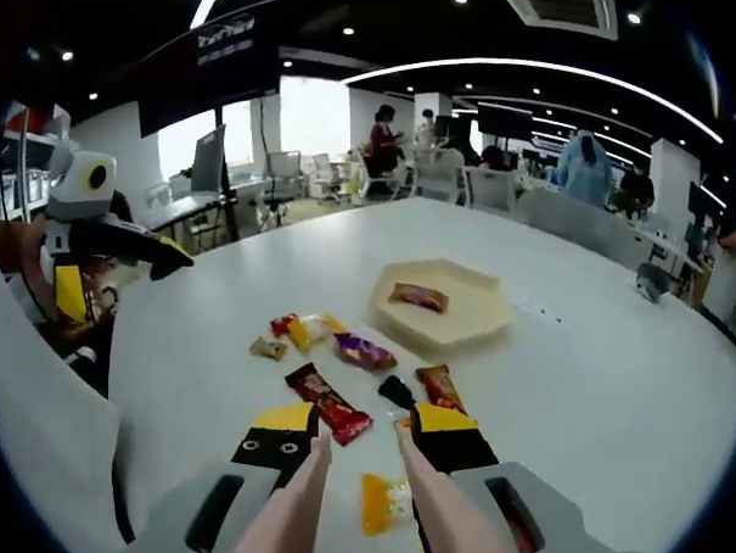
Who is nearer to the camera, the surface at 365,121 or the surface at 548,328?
the surface at 548,328
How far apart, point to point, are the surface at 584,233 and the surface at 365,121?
563.7 centimeters
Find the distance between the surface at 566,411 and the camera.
19.4 centimeters
